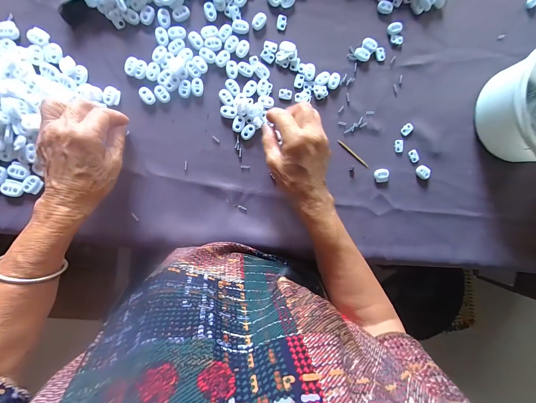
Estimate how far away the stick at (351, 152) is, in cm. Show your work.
Opposite edges: (337, 140), (368, 167)
Physical size ~ 6.1 cm
Size in pixels = sqrt((368 - 337)**2 + (167 - 140)**2) = 41 px
Focal length ~ 250 px
Distance = focal length * physical size / size in pixels = 250 * 6.1 / 41 = 37.2 cm
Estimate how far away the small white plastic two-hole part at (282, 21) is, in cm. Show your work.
Opposite edges: (283, 14), (280, 30)
Physical size ~ 2.2 cm
Size in pixels = sqrt((283 - 280)**2 + (30 - 14)**2) = 16 px
Distance = focal length * physical size / size in pixels = 250 * 2.2 / 16 = 34.4 cm
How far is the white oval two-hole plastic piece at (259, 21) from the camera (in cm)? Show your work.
Opposite edges: (259, 12), (259, 30)
Physical size ~ 2.5 cm
Size in pixels = 30 - 12 = 18 px
Distance = focal length * physical size / size in pixels = 250 * 2.5 / 18 = 34.7 cm
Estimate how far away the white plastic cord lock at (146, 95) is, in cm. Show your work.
Opposite edges: (141, 87), (152, 104)
Physical size ~ 2.7 cm
Size in pixels = sqrt((152 - 141)**2 + (104 - 87)**2) = 20 px
Distance = focal length * physical size / size in pixels = 250 * 2.7 / 20 = 33.8 cm
